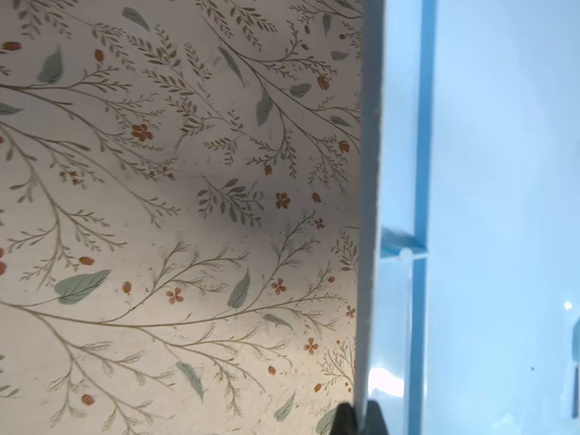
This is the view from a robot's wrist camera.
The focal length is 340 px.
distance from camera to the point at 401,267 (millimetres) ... 92
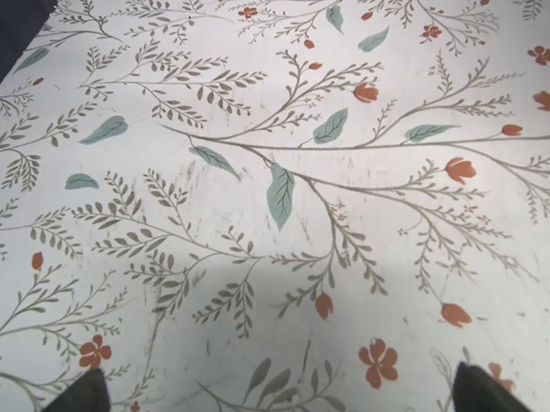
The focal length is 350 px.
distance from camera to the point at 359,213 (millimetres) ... 185
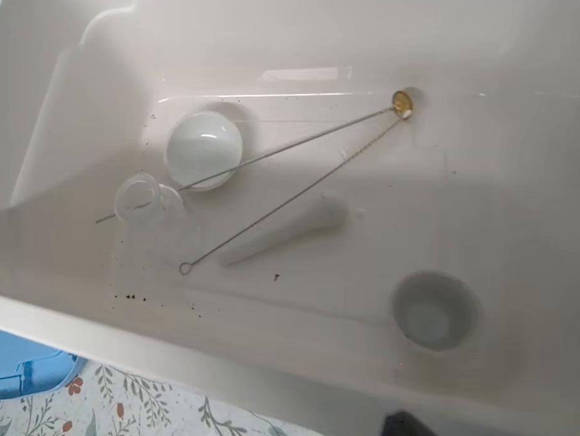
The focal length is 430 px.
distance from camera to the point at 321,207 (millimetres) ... 329
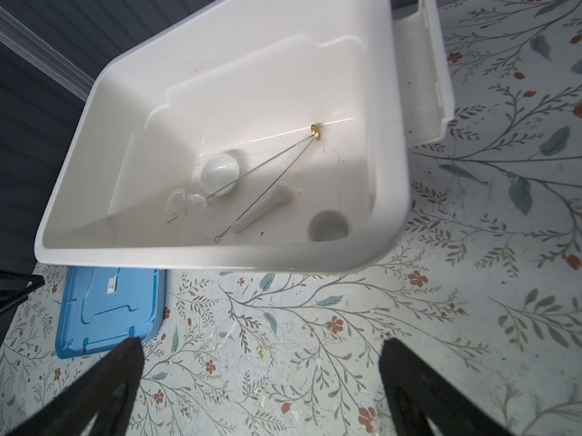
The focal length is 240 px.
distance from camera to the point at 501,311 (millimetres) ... 226
